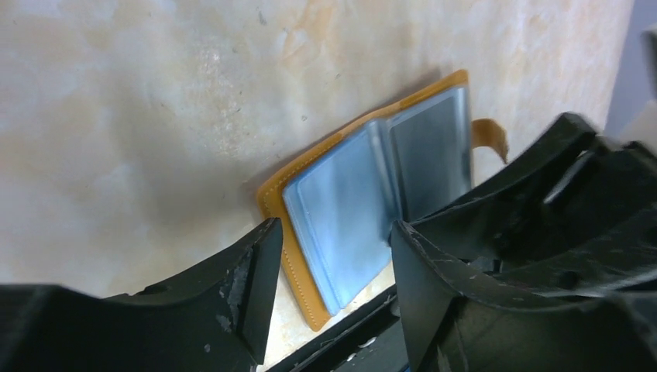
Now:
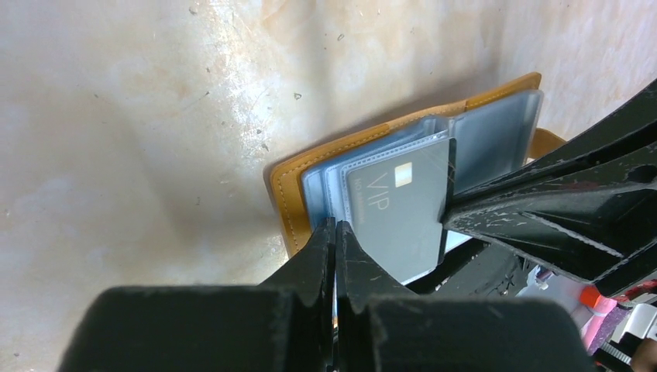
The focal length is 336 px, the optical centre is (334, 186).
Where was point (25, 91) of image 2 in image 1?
[117, 98]
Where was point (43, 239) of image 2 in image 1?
[107, 212]
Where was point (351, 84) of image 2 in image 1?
[345, 112]
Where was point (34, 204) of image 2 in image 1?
[106, 183]
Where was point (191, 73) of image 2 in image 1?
[229, 93]
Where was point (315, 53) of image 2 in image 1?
[319, 86]
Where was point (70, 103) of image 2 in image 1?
[143, 108]
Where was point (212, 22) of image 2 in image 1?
[247, 58]
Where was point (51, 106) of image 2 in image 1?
[131, 109]
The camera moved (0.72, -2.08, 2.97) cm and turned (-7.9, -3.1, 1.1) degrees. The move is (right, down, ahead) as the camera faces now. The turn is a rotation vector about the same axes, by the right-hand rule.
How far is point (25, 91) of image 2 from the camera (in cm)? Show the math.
Match in image 1: (117, 98)
Lens distortion: small
Without the rotation = (117, 98) rotated by (7.9, 3.1, -1.1) degrees = (131, 54)
Shift in x = 131 - 25 = 106 px
Pixels from centre = 131 - 334 = -203 px
Depth = (focal length * move right - pixels from centre * move ahead) / shift = (336 * 0.72 - (-203) * 2.97) / 106 = (241.92 - (-602.91)) / 106 = 844.83 / 106 = 8.0 cm
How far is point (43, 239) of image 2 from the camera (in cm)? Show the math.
Match in image 1: (107, 212)
Lens distortion: small
Without the rotation = (107, 212) rotated by (7.9, 3.1, -1.1) degrees = (133, 170)
Shift in x = 133 - 43 = 90 px
Pixels from centre = 133 - 334 = -201 px
Depth = (focal length * move right - pixels from centre * move ahead) / shift = (336 * 0.72 - (-201) * 2.97) / 90 = (241.92 - (-596.97)) / 90 = 838.89 / 90 = 9.3 cm
